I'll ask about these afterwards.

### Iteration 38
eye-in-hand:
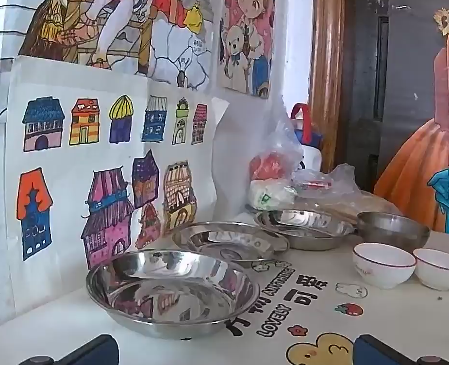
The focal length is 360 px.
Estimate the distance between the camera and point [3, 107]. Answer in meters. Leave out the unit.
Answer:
0.266
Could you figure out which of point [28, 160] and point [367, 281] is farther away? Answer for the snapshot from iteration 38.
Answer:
point [367, 281]
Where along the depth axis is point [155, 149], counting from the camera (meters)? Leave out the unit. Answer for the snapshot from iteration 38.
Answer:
0.474

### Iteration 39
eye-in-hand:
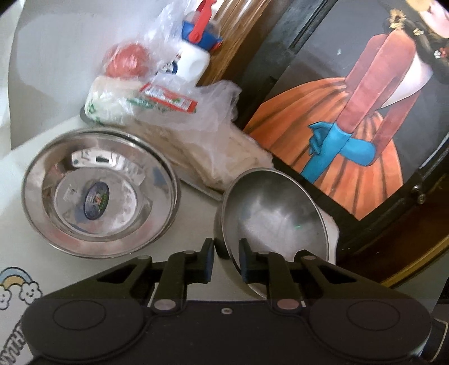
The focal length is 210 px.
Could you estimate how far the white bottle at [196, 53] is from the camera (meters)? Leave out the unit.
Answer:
0.286
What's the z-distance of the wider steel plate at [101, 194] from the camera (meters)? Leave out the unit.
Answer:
0.195

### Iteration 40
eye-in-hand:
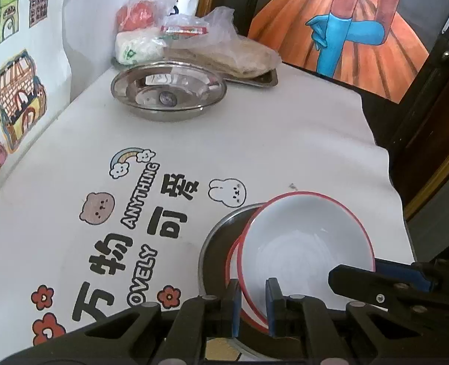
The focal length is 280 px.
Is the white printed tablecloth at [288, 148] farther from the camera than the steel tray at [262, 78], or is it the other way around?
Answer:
steel tray
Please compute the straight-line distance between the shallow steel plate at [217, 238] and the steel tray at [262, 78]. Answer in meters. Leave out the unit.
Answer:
0.385
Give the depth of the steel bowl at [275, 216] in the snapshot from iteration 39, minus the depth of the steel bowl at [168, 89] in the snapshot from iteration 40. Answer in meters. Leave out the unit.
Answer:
-0.207
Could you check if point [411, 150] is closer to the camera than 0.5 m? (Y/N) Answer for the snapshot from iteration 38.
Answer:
N
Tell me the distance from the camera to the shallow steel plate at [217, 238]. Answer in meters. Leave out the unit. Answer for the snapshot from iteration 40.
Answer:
0.192
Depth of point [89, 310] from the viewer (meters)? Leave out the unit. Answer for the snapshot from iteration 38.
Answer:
0.322
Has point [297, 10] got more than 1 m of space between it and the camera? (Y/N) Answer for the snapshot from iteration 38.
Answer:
N
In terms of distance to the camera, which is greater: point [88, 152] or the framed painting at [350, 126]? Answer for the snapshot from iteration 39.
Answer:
framed painting at [350, 126]
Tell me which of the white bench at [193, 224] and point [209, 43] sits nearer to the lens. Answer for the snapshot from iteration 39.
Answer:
white bench at [193, 224]
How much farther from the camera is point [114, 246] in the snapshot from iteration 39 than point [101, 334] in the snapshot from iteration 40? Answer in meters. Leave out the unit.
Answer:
0.082
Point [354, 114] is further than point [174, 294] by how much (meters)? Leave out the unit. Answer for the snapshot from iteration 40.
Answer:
0.295
